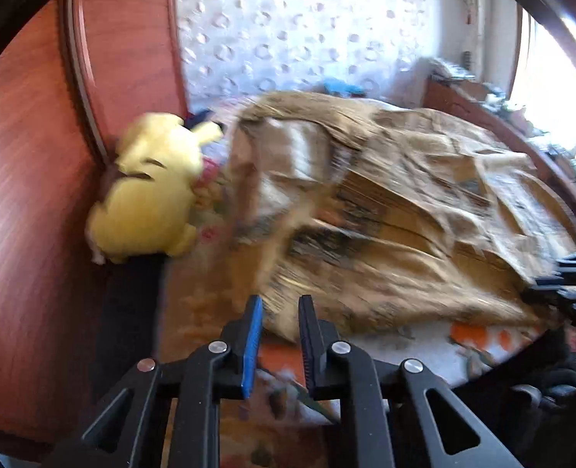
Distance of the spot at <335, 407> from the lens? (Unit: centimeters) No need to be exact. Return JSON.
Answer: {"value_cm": 10}
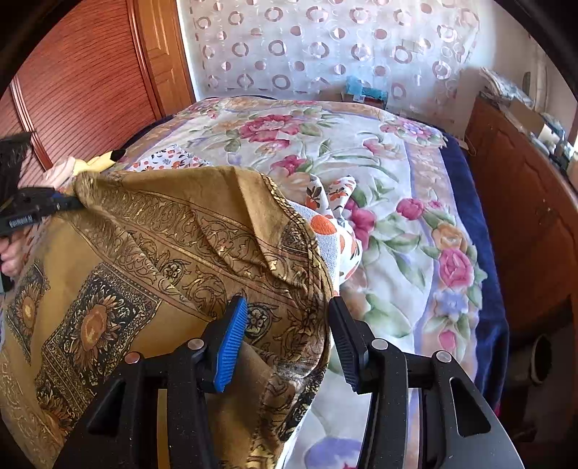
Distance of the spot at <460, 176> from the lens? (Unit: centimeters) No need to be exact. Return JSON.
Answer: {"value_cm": 62}
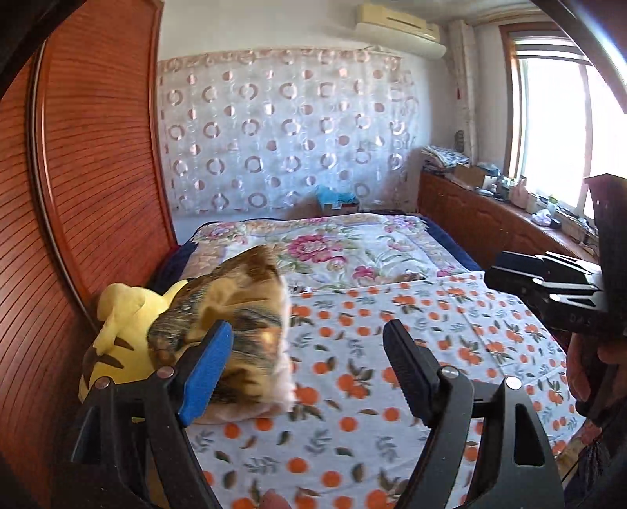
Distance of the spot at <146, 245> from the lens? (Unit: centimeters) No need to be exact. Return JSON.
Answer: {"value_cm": 86}
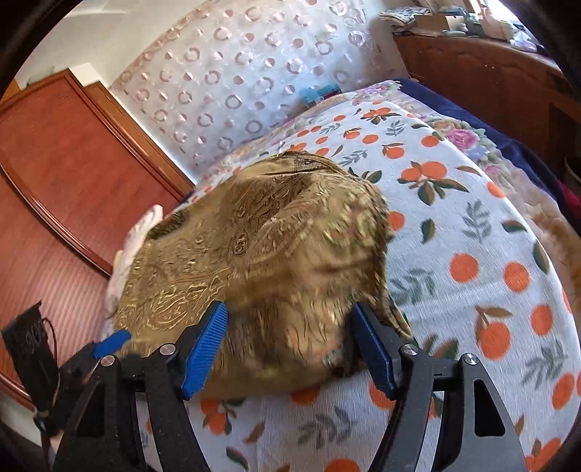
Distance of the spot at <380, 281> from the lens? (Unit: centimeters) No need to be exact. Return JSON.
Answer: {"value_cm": 11}
